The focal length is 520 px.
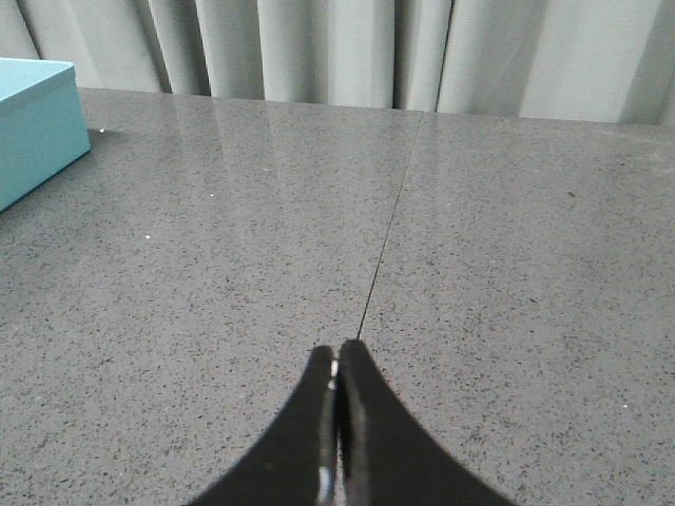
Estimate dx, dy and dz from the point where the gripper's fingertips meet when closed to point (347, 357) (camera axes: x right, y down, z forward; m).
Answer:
(0.000, -0.009, -0.013)

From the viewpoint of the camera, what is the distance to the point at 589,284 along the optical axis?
41.4 cm

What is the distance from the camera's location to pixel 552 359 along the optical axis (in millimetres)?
352

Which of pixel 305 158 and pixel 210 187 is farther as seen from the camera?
pixel 305 158

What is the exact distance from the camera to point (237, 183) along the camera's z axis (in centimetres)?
55.9

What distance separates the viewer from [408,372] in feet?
1.139

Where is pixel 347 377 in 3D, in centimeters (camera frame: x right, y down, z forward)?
(0.2, 2.5, 9.5)

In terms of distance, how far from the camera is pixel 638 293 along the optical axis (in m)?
0.403

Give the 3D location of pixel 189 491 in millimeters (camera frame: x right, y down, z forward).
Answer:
(-79, 137, 285)

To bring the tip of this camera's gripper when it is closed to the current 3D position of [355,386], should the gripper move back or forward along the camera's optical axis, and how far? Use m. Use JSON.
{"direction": "back", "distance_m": 0.025}

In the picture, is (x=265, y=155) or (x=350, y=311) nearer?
(x=350, y=311)

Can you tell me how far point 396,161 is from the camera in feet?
1.934

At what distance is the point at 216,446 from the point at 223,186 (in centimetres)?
31.1

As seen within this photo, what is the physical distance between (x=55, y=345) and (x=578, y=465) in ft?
1.149

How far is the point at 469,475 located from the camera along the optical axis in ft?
0.218

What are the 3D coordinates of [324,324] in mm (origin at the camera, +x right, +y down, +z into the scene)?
(-7, 62, 385)

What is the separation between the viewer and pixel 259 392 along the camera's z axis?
33.7 cm

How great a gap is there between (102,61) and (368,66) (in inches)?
15.99

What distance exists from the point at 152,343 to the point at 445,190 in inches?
12.57

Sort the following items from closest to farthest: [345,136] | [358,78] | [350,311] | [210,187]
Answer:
[350,311] → [210,187] → [345,136] → [358,78]

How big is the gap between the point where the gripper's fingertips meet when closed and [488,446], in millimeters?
223

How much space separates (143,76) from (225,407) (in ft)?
2.013

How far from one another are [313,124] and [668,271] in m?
0.429

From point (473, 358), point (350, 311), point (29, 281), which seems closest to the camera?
point (473, 358)

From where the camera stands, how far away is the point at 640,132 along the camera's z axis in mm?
630

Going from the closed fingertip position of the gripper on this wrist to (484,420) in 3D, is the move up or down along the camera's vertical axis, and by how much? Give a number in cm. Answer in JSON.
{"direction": "down", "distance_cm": 7.7}

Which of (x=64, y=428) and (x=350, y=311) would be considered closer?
(x=64, y=428)
